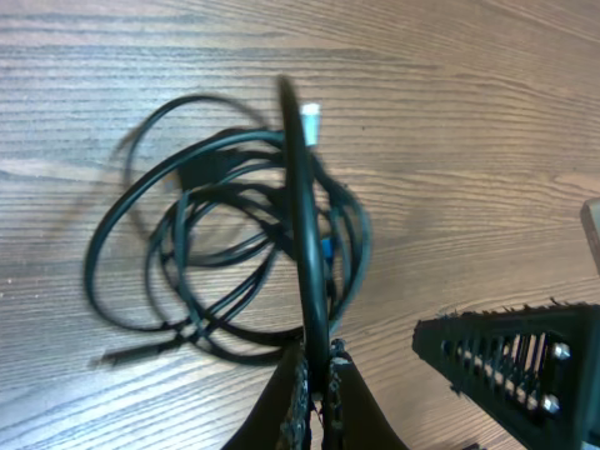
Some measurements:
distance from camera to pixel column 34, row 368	304 mm
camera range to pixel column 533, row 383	161 mm
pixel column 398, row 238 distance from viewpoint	448 mm
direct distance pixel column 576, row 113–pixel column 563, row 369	580 mm
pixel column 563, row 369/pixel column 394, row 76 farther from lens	pixel column 394, row 76
